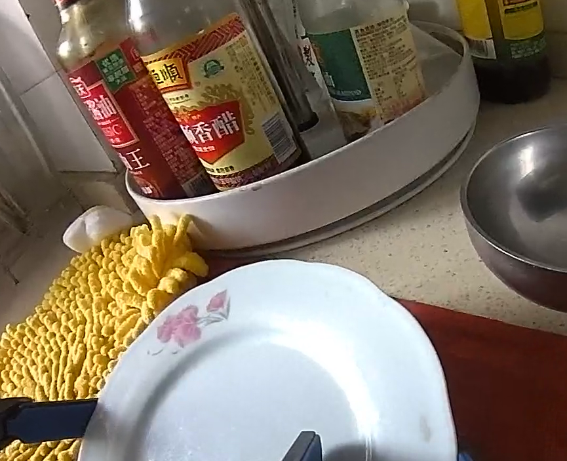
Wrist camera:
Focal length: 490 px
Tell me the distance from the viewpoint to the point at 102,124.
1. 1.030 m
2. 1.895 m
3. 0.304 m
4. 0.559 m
3.
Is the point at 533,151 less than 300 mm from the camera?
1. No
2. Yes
2.
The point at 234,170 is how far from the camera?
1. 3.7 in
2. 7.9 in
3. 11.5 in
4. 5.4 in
3.
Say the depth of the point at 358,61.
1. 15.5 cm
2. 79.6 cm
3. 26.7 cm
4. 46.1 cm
3.
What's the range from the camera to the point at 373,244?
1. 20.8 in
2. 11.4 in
2.
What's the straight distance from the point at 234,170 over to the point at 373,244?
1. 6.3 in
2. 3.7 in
2.
